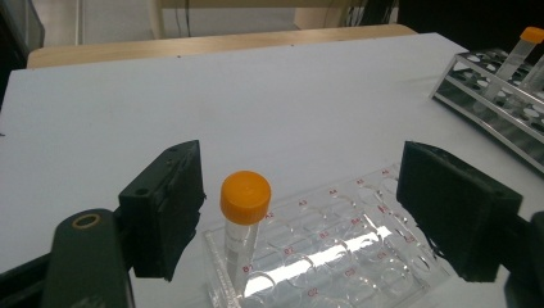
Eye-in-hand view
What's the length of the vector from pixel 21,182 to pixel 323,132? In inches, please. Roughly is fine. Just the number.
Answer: 12
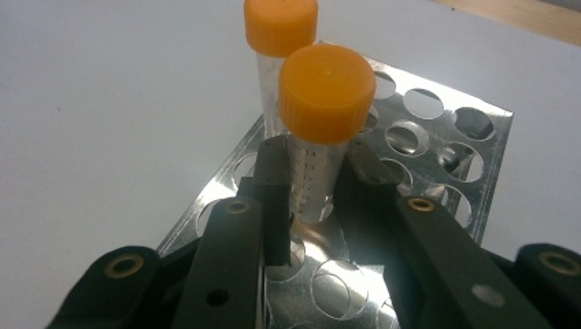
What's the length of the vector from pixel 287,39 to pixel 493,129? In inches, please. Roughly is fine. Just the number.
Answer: 4
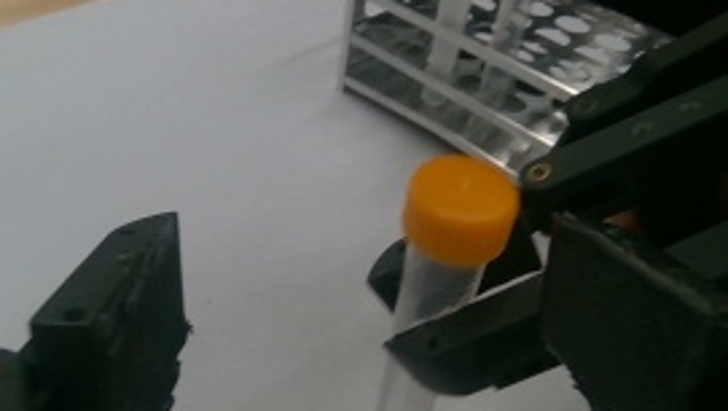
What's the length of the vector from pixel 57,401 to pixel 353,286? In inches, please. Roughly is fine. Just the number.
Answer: 8
